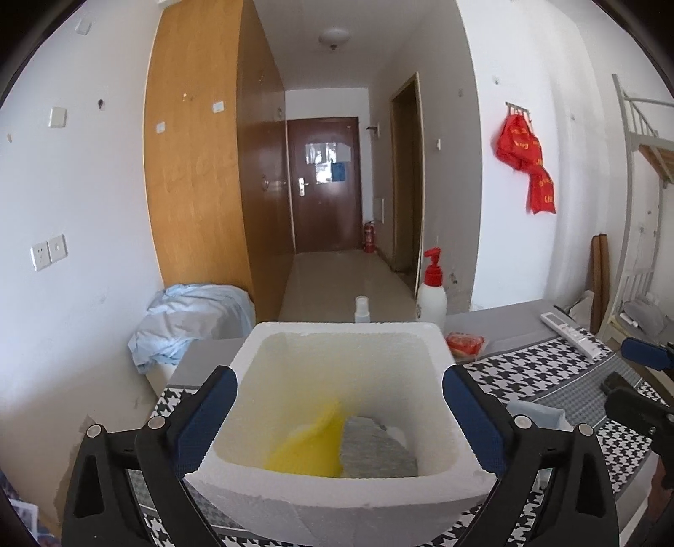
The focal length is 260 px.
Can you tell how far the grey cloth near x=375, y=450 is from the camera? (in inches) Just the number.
8.0
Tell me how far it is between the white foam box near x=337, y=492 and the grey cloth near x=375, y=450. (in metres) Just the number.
0.122
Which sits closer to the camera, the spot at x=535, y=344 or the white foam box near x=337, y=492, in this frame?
white foam box near x=337, y=492
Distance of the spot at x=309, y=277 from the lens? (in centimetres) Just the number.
292.3
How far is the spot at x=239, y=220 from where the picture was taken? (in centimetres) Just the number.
123.3
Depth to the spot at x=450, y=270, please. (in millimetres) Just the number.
1669
